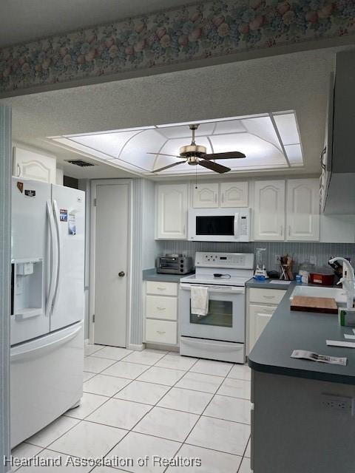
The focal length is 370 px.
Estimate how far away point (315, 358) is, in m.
1.547
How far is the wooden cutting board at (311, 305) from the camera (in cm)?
256.0
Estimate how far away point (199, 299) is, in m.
4.184
